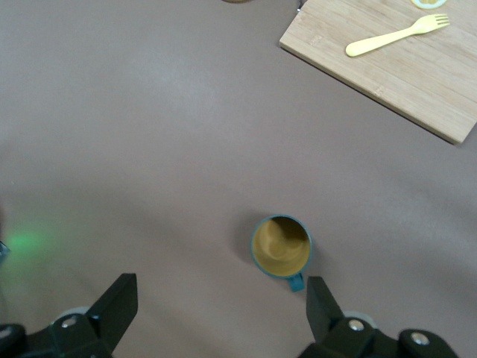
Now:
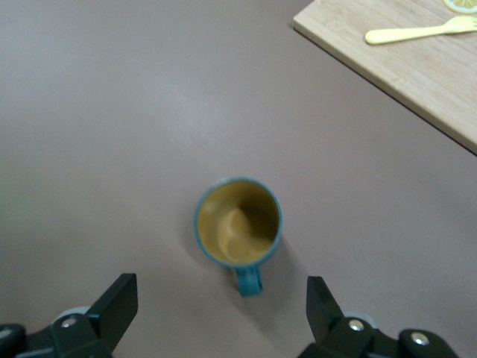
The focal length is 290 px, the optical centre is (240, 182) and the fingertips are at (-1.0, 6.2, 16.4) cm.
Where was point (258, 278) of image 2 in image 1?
[302, 279]
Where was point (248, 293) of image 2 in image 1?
[297, 289]
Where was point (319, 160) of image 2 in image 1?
[324, 168]
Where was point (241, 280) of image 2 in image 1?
[291, 283]
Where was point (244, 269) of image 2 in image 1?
[291, 277]
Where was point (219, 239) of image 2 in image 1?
[263, 246]
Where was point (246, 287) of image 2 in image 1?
[295, 286]
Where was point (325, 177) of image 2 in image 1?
[332, 182]
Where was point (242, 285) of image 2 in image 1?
[292, 285]
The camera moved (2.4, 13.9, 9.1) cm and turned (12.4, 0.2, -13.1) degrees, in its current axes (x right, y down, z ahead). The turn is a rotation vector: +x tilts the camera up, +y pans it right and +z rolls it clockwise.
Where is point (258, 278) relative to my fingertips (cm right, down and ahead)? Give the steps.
Same point in image 1: (302, 279)
Lens distortion: small
Corrected for the turn = (302, 279) rotated by (-12.4, -0.2, 13.1) degrees = (274, 368)
Parallax in y = 368 − 278 = 90 px
Pixels from centre = 368 − 182 = 186 px
Depth = (focal length × move down − pixels from centre × move ahead) ÷ parallax = (290 × 13.9 − 186 × 9.1) ÷ 90 = (4031 − 1692.6) ÷ 90 = 2338.4 ÷ 90 = 26.0 cm
Right of the camera = (x − centre x) × depth ÷ focal length = (258 − 240) × 26.0 ÷ 290 = 1.6 cm
Down from the camera = (y − centre y) × depth ÷ focal length = (278 − 182) × 26.0 ÷ 290 = 8.6 cm
From the fingertips = (right, down, depth) − fingertips = (1.6, 8.6, 26.0) − (-1.0, 6.2, 16.4) = (2.6, 2.4, 9.6) cm
Between the fingers? no
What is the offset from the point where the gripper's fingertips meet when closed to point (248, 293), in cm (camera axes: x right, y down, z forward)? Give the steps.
Same point in image 1: (297, 289)
Lens distortion: small
Corrected for the turn = (297, 289) rotated by (-12.4, -0.2, 13.1) degrees = (266, 379)
Parallax in y = 379 − 293 = 86 px
Pixels from centre = 379 − 182 = 197 px
Depth = (focal length × move down − pixels from centre × move ahead) ÷ parallax = (290 × 13.9 − 197 × 9.1) ÷ 86 = (4031 − 1792.7) ÷ 86 = 2238.3 ÷ 86 = 26.0 cm
Right of the camera = (x − centre x) × depth ÷ focal length = (248 − 240) × 26.0 ÷ 290 = 0.7 cm
Down from the camera = (y − centre y) × depth ÷ focal length = (293 − 182) × 26.0 ÷ 290 = 10.0 cm
From the fingertips = (right, down, depth) − fingertips = (0.7, 10.0, 26.0) − (-1.0, 6.2, 16.4) = (1.7, 3.8, 9.6) cm
Between the fingers? no
